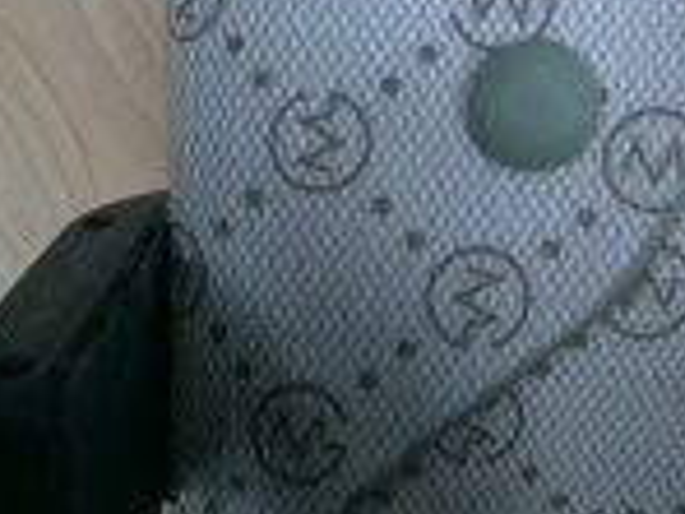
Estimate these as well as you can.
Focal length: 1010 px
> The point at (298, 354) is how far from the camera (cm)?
about 8.6 centimetres
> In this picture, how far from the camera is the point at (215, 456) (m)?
about 0.089 metres
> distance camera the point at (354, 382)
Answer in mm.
about 86 millimetres
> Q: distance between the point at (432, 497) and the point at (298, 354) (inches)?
about 0.7 inches
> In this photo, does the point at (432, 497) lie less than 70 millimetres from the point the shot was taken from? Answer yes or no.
no
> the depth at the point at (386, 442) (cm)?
about 8.6 centimetres
